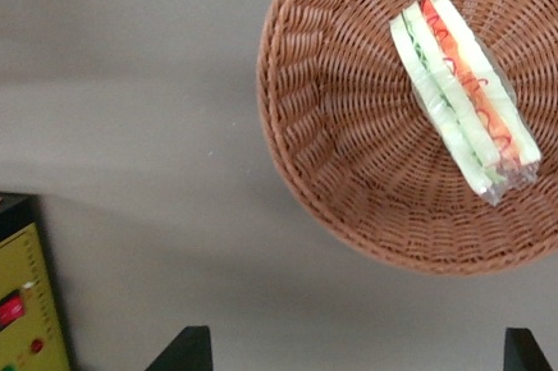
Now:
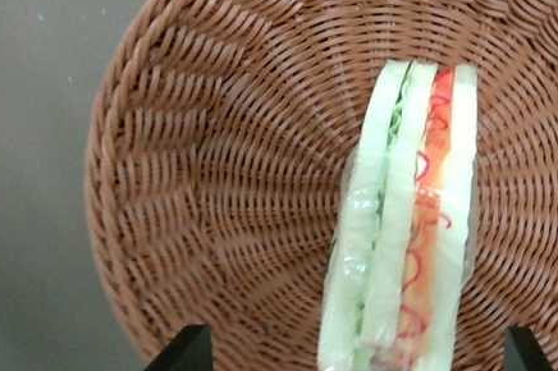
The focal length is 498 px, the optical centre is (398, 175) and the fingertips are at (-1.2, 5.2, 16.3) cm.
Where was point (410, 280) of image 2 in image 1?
[487, 123]
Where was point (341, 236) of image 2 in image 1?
[438, 129]
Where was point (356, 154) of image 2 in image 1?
[412, 81]
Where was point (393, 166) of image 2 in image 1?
[437, 77]
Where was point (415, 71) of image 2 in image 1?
[407, 14]
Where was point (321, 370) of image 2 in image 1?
[473, 193]
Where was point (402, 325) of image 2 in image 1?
[498, 146]
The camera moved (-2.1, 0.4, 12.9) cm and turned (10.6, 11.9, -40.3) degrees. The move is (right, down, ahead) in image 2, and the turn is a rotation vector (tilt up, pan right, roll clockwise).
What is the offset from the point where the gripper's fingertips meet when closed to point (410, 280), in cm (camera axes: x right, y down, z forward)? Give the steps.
In image 1: (487, 123)
Lens distortion: small
With the camera's turn undone = (487, 123) rotated by (-10.6, -11.9, 40.3) degrees = (372, 243)
Shift in x = 372 − 410 = -38 px
Pixels from centre = 372 − 398 = -26 px
Depth = (focal length × move right − pixels from centre × move ahead) / shift = (498 × (-2.1) − (-26) × 12.9) / (-38) = (-1045.8 − (-335.4)) / (-38) = -710.4 / (-38) = 18.7 cm
Right of the camera = (x − centre x) × depth / focal length = (410 − 398) × 18.7 / 498 = 0.5 cm
Down from the camera = (y − centre y) × depth / focal length = (280 − 175) × 18.7 / 498 = 3.9 cm
Offset = (right, down, depth) − fingertips = (0.5, 3.9, 18.7) − (-1.2, 5.2, 16.3) = (1.7, -1.3, 2.4) cm
Would the fingertips close on that exact spot? no
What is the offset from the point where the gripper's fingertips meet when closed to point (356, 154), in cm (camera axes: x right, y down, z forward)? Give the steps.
In image 1: (412, 81)
Lens distortion: small, but the point shifts too little to triangulate reliably
Depth by eye ≈ 21.2 cm
Right of the camera = (x − centre x) × depth / focal length = (356 − 398) × 21.2 / 498 = -1.8 cm
Down from the camera = (y − centre y) × depth / focal length = (154 − 175) × 21.2 / 498 = -0.9 cm
Offset = (right, down, depth) − fingertips = (-1.8, -0.9, 21.2) − (-1.2, 5.2, 16.3) = (-0.6, -6.1, 4.9) cm
Would the fingertips close on that exact spot? no
